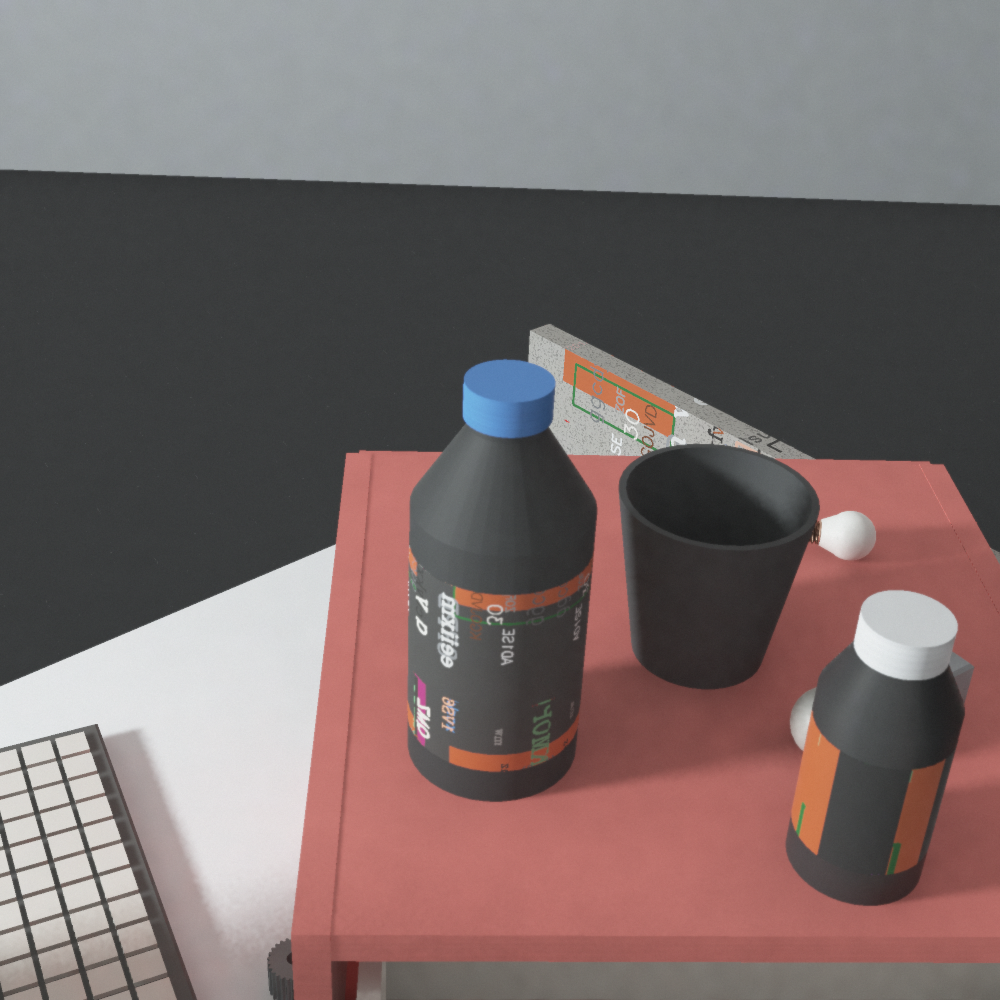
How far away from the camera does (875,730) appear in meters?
0.459

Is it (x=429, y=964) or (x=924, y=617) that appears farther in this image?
(x=429, y=964)

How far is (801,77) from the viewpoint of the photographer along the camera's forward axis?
356.3cm

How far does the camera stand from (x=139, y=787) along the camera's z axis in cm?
82.5

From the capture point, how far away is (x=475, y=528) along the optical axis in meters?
0.474

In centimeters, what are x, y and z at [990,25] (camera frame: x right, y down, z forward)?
(118.0, -114.2, 349.9)

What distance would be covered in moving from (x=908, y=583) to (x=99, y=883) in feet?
1.411

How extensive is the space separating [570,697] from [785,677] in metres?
0.120

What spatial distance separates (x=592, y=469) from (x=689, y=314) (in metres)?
2.421

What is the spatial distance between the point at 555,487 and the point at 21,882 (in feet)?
1.375

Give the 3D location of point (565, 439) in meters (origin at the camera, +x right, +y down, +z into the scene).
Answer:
(0.050, -0.046, 1.111)

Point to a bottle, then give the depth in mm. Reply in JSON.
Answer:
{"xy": [499, 594], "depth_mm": 481}

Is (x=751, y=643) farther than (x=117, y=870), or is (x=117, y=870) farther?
(x=117, y=870)

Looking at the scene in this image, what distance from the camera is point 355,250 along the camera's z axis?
3320 millimetres

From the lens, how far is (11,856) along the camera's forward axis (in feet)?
2.488

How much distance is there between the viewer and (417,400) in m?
2.725

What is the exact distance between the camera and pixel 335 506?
240.3cm

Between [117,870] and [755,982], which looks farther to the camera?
[117,870]
